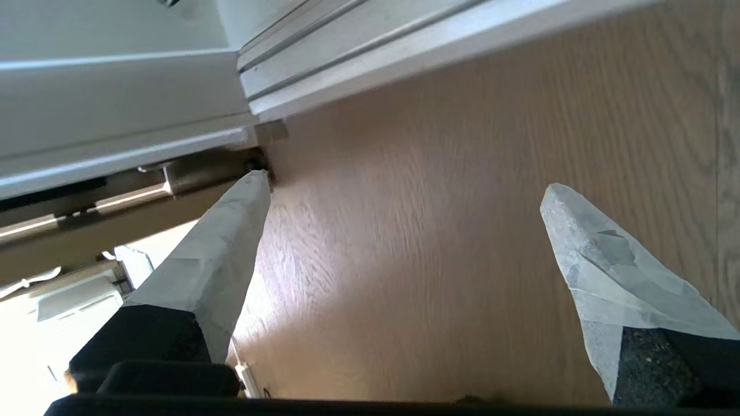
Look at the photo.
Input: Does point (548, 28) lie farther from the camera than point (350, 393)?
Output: No
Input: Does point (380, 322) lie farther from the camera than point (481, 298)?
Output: Yes
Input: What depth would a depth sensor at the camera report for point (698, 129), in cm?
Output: 25.4 centimetres
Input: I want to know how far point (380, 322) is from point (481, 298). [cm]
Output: 23.2 centimetres
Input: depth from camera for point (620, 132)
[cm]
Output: 28.9 centimetres
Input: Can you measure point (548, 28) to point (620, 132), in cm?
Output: 10.0 centimetres
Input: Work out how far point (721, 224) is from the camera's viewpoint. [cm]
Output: 26.2 centimetres
